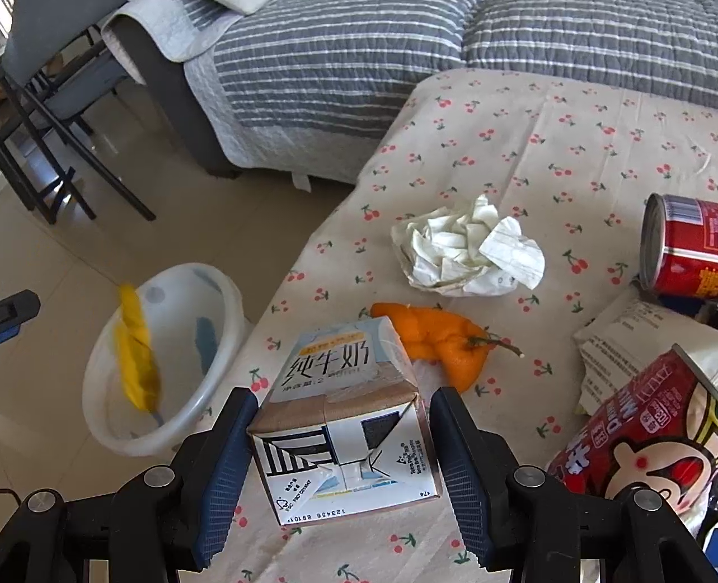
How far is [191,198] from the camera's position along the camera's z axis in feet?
3.301

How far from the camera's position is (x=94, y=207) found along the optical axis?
47.05 inches

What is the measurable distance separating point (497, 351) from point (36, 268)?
149.9 centimetres

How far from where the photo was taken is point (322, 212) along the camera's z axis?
813 mm

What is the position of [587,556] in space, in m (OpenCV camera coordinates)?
(0.047, 0.054, 0.061)

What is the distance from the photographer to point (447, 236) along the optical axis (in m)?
0.212

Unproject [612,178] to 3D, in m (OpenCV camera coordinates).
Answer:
(0.189, -0.082, 0.255)

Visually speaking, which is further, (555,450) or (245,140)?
(245,140)

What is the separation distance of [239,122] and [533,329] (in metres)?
0.674

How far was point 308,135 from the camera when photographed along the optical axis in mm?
644

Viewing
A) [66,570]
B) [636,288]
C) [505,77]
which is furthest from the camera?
[505,77]

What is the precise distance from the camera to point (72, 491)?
0.590m

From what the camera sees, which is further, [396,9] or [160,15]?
[160,15]

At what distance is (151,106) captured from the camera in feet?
5.452

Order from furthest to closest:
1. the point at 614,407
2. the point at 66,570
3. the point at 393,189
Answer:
the point at 393,189, the point at 614,407, the point at 66,570

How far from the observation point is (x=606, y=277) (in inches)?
8.57

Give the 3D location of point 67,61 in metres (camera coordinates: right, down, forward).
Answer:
(-1.806, -1.431, 1.777)

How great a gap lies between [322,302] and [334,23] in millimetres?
424

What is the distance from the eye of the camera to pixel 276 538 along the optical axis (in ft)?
0.608

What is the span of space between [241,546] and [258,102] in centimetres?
65.4

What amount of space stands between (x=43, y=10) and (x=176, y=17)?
337 millimetres

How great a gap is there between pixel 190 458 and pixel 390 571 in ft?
0.446

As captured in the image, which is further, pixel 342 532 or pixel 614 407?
pixel 342 532
